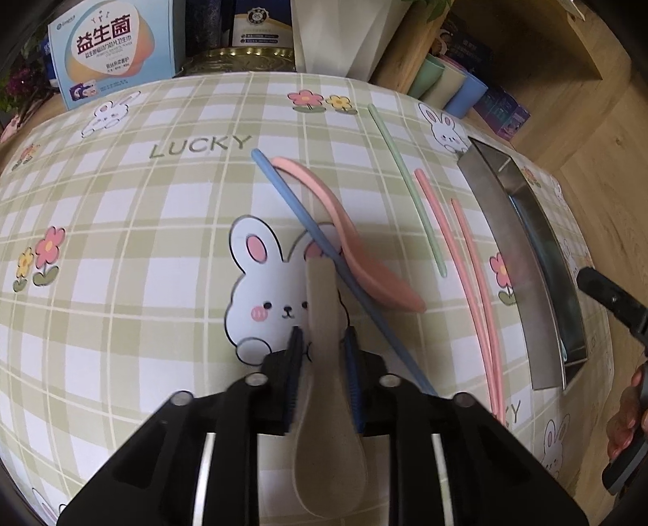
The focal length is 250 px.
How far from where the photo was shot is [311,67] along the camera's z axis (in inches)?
10.94

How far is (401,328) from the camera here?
149mm

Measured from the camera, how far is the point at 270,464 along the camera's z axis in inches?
3.91

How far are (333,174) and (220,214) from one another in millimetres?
94

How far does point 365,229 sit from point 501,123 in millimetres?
583

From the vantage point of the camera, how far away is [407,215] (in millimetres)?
191

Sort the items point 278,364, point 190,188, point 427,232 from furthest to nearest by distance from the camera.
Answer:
point 427,232 > point 190,188 > point 278,364

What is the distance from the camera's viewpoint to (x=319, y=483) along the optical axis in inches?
3.03

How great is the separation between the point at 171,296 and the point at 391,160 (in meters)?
0.22

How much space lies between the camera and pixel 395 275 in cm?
15.9

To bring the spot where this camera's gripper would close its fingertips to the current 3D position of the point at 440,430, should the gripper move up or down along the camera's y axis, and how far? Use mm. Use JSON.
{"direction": "down", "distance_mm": 17}

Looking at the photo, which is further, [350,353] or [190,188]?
[190,188]

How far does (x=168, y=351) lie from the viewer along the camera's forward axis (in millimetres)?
112

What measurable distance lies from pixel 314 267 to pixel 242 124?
0.16 m

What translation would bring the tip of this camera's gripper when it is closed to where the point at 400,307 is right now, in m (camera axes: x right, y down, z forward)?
(0.048, -0.011, 0.014)

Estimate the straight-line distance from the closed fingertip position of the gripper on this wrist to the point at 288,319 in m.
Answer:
0.02

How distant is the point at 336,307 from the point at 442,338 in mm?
83

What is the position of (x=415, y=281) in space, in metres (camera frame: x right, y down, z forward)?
(0.065, 0.009, 0.165)

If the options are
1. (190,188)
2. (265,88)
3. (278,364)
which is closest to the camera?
(278,364)

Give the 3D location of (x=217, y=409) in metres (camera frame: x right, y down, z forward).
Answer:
(-0.035, 0.047, 0.068)

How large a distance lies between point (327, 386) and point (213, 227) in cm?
11.7

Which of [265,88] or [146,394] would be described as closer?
[146,394]

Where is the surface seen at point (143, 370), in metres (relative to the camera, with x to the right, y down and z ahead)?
(-0.099, 0.056, 0.103)

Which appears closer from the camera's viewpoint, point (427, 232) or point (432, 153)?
point (427, 232)

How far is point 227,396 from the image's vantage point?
0.07 m

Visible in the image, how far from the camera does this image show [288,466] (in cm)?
10.1

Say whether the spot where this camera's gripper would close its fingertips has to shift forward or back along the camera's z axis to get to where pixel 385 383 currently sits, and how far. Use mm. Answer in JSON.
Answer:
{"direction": "back", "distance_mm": 54}
